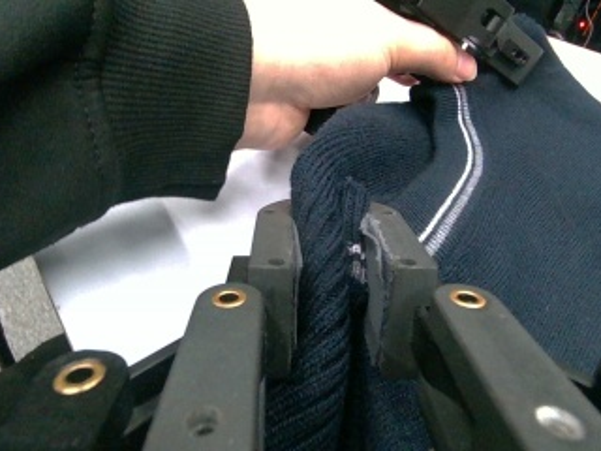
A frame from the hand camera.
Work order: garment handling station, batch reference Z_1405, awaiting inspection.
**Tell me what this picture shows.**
Dark gripper jaws pinch a fold of navy knit fabric with a pale stripe along it, while a hand in a black ribbed cuff reaches in above a white surface.

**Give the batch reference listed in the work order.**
The batch reference is Z_1405.

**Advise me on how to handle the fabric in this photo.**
Grip the knit gently and lift it slowly so the stitches don't snag or stretch.

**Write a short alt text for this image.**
A gripper and a hand hold a navy knit over a white surface.

**At what distance from the camera does the knit at (327, 202) appear? Round it. Tell me briefly.**
About 12 cm from the camera.

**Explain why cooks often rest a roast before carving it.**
Resting lets the juices settle so less of them runs out when the meat is cut.

**Estimate, in the real 3D scene, the distance from the spot at pixel (301, 109) to the knit at (327, 202). Round it. Tell me briefly.**
Estimated: 9 cm.

**How far does the camera sit from the spot at pixel (303, 171)? Round it. Answer in a sentence.**
The depth is 13 cm.

